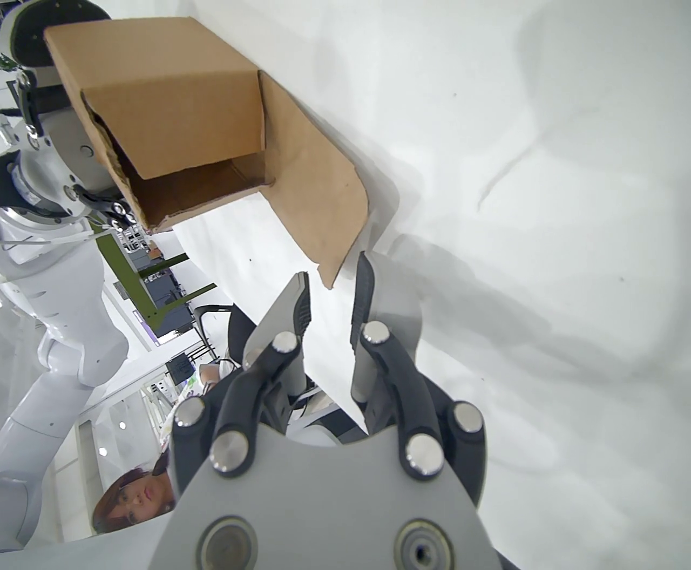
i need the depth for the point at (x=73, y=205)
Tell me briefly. Estimated at 6.5 inches.
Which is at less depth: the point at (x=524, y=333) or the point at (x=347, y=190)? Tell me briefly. Looks like the point at (x=524, y=333).
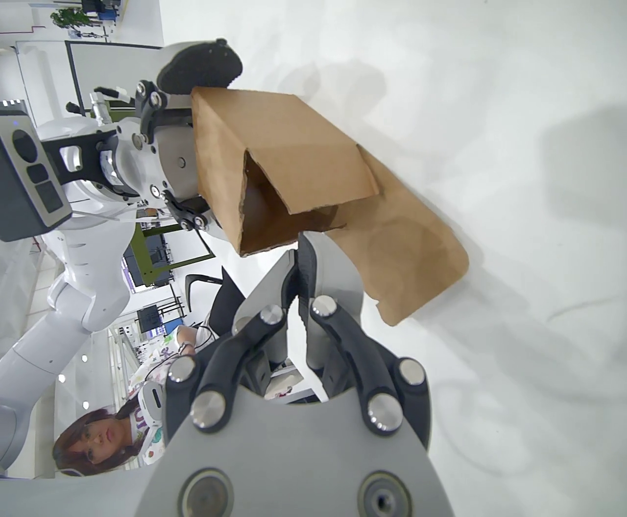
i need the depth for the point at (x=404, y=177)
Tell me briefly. Estimated at 5.3 inches.
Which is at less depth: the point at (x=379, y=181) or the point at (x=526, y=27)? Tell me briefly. Looks like the point at (x=526, y=27).
